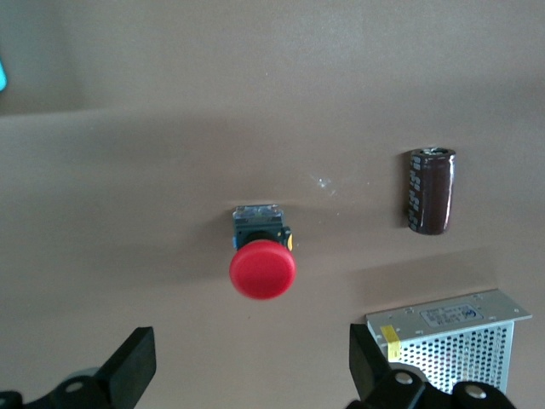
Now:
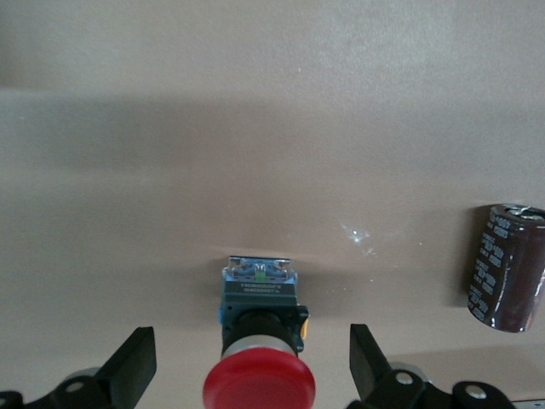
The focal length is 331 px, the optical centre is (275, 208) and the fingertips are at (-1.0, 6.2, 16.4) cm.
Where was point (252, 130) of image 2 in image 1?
[241, 118]
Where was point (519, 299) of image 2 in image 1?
[435, 210]
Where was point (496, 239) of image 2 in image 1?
[415, 172]
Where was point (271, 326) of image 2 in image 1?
[267, 236]
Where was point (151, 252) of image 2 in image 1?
[182, 210]
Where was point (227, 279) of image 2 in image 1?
[236, 218]
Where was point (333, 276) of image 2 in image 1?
[310, 214]
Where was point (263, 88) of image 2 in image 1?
[245, 89]
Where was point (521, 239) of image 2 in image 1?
[429, 168]
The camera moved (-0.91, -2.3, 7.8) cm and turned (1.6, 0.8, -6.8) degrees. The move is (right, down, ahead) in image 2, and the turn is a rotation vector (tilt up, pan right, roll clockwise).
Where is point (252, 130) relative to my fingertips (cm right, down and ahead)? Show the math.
Match in image 1: (241, 118)
Lens distortion: small
Corrected for the turn = (241, 118) rotated by (-1.6, -0.8, 6.8) degrees = (247, 124)
Parallax in y = 124 - 130 = -6 px, too small to triangulate
Depth ~ 15.3 cm
Right of the camera = (x - centre x) * depth / focal length = (252 - 275) * 15.3 / 331 = -1.1 cm
Down from the camera = (y - centre y) * depth / focal length = (130 - 208) * 15.3 / 331 = -3.6 cm
From the fingertips = (right, down, depth) - fingertips = (-1.1, -3.6, 15.3) - (-1.0, 6.2, 16.4) = (-0.1, -9.8, -1.1) cm
If I closed now, would that point be between the fingertips? no
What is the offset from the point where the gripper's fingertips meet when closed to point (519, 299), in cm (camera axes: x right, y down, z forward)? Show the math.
Match in image 1: (435, 210)
Lens distortion: small
Corrected for the turn = (435, 210) rotated by (-1.6, -0.8, 6.8) degrees = (428, 238)
Parallax in x = 428 - 519 = -91 px
Pixels from centre = 428 - 275 = 153 px
Depth = (focal length * move right - pixels from centre * move ahead) / parallax = (331 * (-0.91) - 153 * 7.8) / (-91) = (-301.21 - 1193.4) / (-91) = -1494.61 / (-91) = 16.4 cm
Right of the camera = (x - centre x) * depth / focal length = (519 - 275) * 16.4 / 331 = 12.1 cm
Down from the camera = (y - centre y) * depth / focal length = (299 - 208) * 16.4 / 331 = 4.5 cm
From the fingertips = (right, down, depth) - fingertips = (12.1, 4.5, 16.4) - (-1.0, 6.2, 16.4) = (13.1, -1.7, 0.0) cm
If I closed now, would that point be between the fingertips? no
